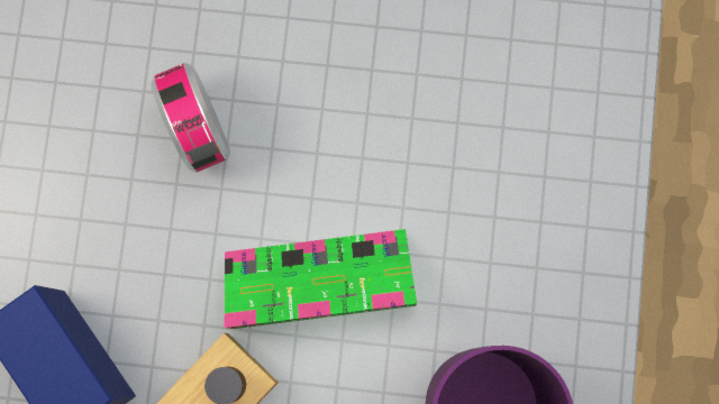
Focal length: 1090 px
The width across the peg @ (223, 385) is 1.1 inches.
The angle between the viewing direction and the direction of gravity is 8 deg.
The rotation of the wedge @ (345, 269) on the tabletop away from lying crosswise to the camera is 7 deg.
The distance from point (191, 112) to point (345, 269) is 6.9 inches.
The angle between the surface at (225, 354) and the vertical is 90 deg.
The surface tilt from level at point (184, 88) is 18 deg.
